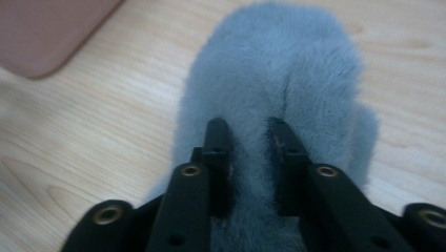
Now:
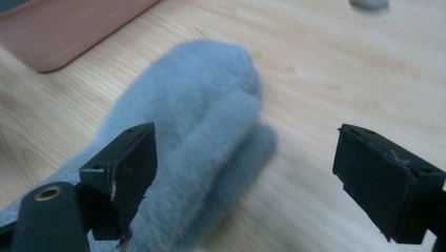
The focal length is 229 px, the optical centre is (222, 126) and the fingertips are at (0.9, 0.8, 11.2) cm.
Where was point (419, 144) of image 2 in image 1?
out of view
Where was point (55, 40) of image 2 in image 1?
[44, 32]
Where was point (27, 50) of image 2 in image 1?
[11, 52]
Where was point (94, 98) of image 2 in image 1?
[117, 102]
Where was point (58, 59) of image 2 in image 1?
[53, 56]
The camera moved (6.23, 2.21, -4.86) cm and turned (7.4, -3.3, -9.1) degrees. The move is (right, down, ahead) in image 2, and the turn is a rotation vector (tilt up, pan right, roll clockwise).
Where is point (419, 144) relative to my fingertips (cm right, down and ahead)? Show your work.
In image 1: out of view, so can't triangulate
Depth: about 18.5 cm
Right of the camera: about 16.1 cm
Down from the camera: about 1.5 cm
Offset = (right, down, depth) - fingertips = (16.1, 1.5, 18.5) - (0.9, 0.8, 11.2) = (15.2, 0.7, 7.3) cm
Would the fingertips close on that exact spot? no
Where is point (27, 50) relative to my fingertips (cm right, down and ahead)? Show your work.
In image 1: (11, 52)
Lens distortion: small
Corrected for the turn = (11, 52) rotated by (-7.4, 3.3, 9.1) degrees = (52, 58)
Shift in x = 52 - 27 = 25 px
Pixels from centre = 52 - 222 = -170 px
Depth = (focal length * move right - pixels from centre * move ahead) / shift = (229 * 6.23 - (-170) * (-4.86)) / 25 = (1426.67 - 826.2) / 25 = 600.47 / 25 = 24.0 cm
Right of the camera = (x - centre x) * depth / focal length = (27 - 222) * 24.0 / 229 = -20.4 cm
Down from the camera = (y - centre y) * depth / focal length = (50 - 126) * 24.0 / 229 = -8.0 cm
Offset = (right, down, depth) - fingertips = (-20.4, -8.0, 24.0) - (0.9, 0.8, 11.2) = (-21.3, -8.8, 12.8) cm
Would the fingertips close on that exact spot? no
